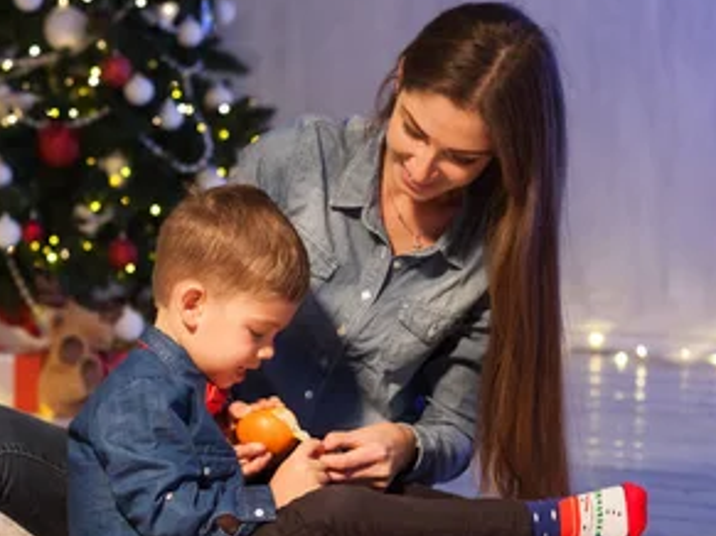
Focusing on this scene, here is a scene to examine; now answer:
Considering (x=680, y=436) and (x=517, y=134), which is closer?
(x=517, y=134)

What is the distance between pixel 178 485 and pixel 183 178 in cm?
231

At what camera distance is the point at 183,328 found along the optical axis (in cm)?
241

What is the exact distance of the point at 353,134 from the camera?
2.78 metres

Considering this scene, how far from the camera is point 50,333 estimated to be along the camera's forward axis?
4.45 metres

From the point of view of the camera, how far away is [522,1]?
540cm

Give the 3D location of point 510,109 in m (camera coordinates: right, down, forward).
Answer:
(0.19, -0.20, 2.49)

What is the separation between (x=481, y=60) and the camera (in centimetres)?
248

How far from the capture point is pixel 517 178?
8.35 feet

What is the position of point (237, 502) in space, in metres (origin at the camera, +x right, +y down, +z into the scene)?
(-0.15, 0.28, 2.40)

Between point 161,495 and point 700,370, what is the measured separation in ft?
9.93

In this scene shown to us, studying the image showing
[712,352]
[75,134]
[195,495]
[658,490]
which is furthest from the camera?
[712,352]

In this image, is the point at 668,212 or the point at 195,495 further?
the point at 668,212

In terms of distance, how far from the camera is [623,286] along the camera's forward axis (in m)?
5.43

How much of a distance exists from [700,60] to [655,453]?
1.57 m

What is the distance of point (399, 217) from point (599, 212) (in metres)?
2.76

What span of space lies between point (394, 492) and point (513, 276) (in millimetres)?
325

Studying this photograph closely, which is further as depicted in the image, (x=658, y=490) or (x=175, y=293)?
(x=658, y=490)

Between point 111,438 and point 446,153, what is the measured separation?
1.81ft

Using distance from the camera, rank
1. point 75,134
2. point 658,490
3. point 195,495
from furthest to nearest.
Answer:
point 75,134 > point 658,490 > point 195,495

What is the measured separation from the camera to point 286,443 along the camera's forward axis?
8.27 feet

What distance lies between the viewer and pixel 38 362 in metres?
4.41

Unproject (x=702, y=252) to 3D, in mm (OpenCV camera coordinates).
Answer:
(917, -42, 5346)
